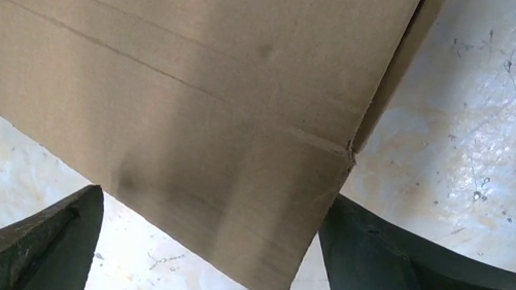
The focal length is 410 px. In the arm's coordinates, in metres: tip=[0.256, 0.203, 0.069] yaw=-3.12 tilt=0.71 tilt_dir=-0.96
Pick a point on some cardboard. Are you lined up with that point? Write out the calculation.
Cardboard: at (193, 47)
Spot straight below the gripper: (205, 200)
Gap right in the picture ≈ 0.000 m
Gap up in the picture ≈ 0.055 m
Picture right, in the arm's axes = (cos(yaw), sin(yaw)) = (cos(-3.12), sin(-3.12)) = (-1.000, -0.022)
Picture up, in the arm's axes = (-sin(yaw), cos(yaw)) = (0.022, -1.000)
Move = gap right · picture right + gap up · picture up = 0.000 · (-1.000, -0.022) + 0.055 · (0.022, -1.000) = (0.001, -0.055) m
New position = tip + move = (0.256, 0.203) + (0.001, -0.055) = (0.257, 0.148) m
Length of the move = √(0.001² + (-0.055)²) = 0.055 m
Lined up (within 0.02 m)? 0.055 ≥ 0.02, so no
